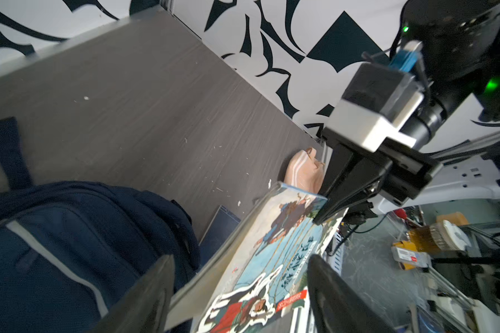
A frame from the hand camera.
1. How far do I shift left or right to line up with the bag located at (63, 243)? Give it in mm. Digits only. Positive means right.
-218
2. In the direction the gripper is pointing, how far off is the bag? Give it in mm. Digits only.
109
